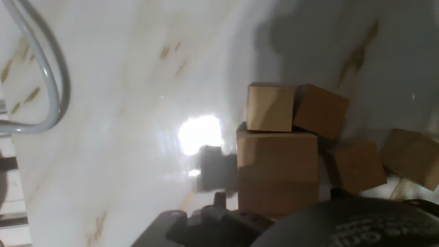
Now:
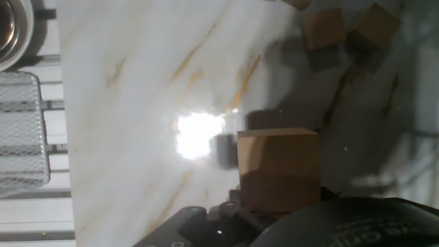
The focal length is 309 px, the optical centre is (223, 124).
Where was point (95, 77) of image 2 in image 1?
[71, 238]
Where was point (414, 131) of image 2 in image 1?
out of view
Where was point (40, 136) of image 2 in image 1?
out of view
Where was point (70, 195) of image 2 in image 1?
out of view
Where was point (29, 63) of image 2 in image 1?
out of view
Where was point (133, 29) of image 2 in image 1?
[114, 176]
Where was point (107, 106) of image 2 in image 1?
out of view
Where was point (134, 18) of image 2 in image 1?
[113, 162]
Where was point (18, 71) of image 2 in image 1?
out of view
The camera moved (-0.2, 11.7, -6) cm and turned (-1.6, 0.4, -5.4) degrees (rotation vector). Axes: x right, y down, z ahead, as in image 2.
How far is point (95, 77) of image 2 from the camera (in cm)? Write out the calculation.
Same point in image 1: (71, 238)
Lens distortion: small
With the camera's turn undone = (71, 238) rotated by (1.6, -0.4, 5.4) degrees = (60, 214)
Parallax in y = 214 - 77 = 137 px
Pixels from centre = 214 - 124 = 90 px
Depth = (focal length · move down - pixels from centre · move ahead) / parallax = (309 · 11.7 - 90 · (-6)) / 137 = (3615.3 - (-540)) / 137 = 4155.3 / 137 = 30.3 cm
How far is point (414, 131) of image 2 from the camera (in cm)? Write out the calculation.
Same point in image 1: out of view, so can't triangulate
Estimated depth ≈ 30.5 cm
